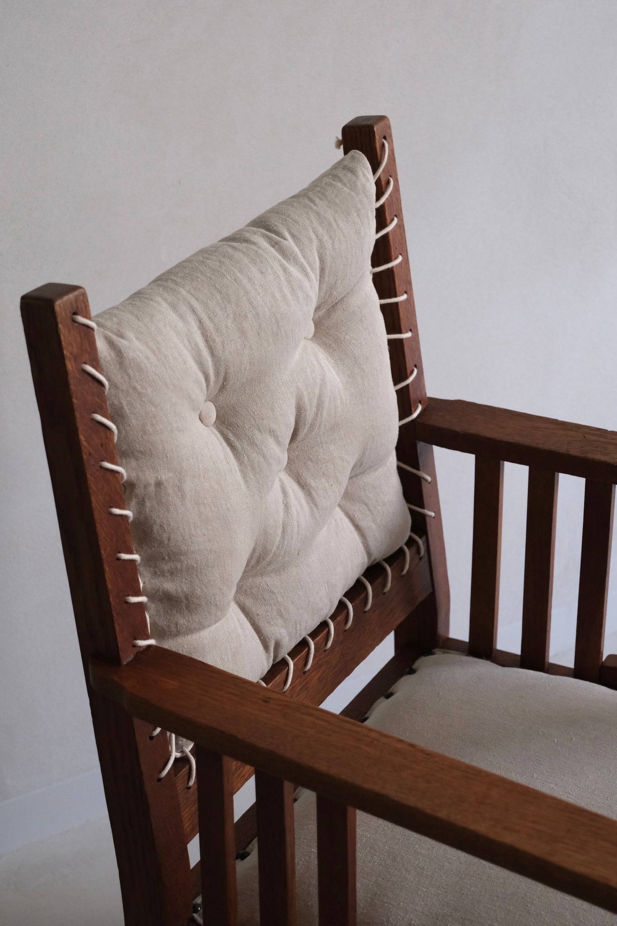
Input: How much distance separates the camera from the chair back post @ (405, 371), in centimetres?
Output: Roughly 149.4 cm from the viewpoint.
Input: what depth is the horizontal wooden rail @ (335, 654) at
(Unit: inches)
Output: Its depth is about 56.1 in.
